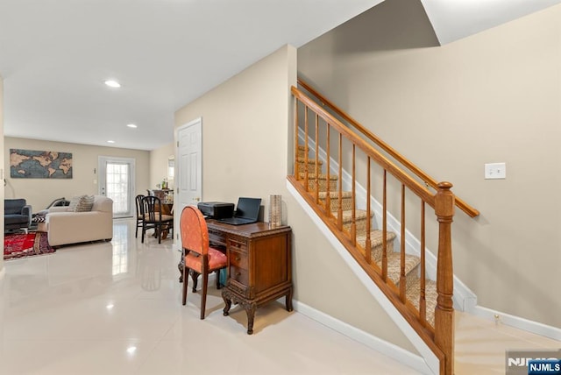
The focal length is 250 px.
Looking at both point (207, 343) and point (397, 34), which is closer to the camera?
point (207, 343)

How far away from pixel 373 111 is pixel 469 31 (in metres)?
0.96

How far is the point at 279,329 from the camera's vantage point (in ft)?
6.31

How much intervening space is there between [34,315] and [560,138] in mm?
4267

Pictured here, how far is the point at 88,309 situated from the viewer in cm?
221

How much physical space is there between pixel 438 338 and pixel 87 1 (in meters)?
3.14

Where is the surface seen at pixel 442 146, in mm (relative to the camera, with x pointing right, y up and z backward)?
(1446, 364, -2229)

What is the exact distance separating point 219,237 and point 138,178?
763 centimetres

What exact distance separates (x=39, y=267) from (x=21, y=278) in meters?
0.41

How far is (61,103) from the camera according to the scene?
3.92m

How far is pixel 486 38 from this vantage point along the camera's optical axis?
2014mm

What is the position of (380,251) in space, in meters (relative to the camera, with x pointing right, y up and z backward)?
(0.88, -0.56, -2.18)

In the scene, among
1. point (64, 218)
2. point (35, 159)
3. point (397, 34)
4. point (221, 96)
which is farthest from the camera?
point (35, 159)

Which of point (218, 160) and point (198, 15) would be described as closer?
point (198, 15)

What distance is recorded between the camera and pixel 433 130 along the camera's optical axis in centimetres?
228

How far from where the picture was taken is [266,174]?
8.20 ft

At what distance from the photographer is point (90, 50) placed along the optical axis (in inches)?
95.0

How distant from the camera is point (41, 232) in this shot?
213 inches

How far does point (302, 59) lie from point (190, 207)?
263 centimetres

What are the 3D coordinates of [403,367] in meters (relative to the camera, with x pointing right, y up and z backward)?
(0.74, -1.09, -1.50)

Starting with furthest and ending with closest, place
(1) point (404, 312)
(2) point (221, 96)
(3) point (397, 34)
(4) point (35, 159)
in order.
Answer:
(4) point (35, 159)
(2) point (221, 96)
(3) point (397, 34)
(1) point (404, 312)

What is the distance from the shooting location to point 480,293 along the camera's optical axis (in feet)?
6.72

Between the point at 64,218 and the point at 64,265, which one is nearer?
the point at 64,265
